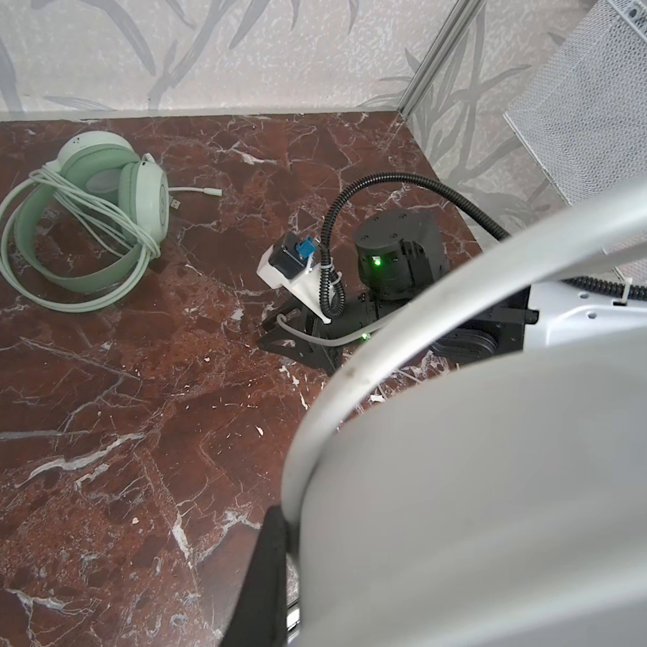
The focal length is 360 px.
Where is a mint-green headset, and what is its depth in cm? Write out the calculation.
Location: (98, 176)
Opposite edges: (21, 293), (150, 156)
Size in the image = √((150 − 21)² + (293 − 156)²) = 188 px
True size ≈ 22.8 cm
Distance = focal length × true size / size in the image = 360 × 22.8 / 188 = 43.7 cm
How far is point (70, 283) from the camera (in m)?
0.438
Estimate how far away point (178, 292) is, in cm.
51.4
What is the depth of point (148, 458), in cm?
42.3
